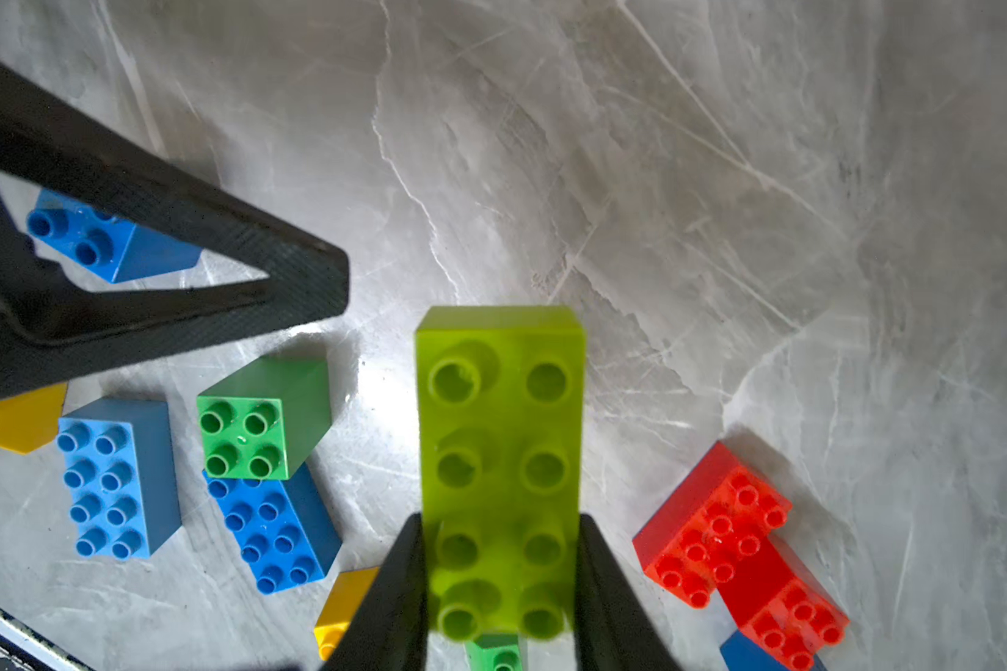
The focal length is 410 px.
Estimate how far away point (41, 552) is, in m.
0.211
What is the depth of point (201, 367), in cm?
18.9
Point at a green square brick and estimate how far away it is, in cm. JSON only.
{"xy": [264, 413], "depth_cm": 14.8}
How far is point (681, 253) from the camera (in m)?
0.175
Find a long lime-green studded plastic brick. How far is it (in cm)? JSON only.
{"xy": [500, 359], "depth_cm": 7.5}
